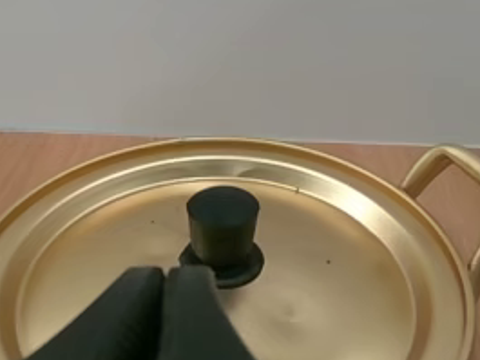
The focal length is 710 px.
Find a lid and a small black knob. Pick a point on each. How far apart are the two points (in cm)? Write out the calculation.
Lid: pixel (354, 308), depth: about 22.2 cm
Small black knob: pixel (221, 210), depth: about 22.1 cm
Gap in the image plane: about 5.2 cm
Depth gap = 22.2 - 22.1 = 0.1 cm
Straight-line distance = sqrt(gap in the image plane^2 + depth gap^2) = sqrt(5.2^2 + 0.1^2) = 5.2 cm
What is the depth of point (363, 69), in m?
0.422
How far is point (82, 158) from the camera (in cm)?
42.4
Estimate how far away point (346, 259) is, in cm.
24.1
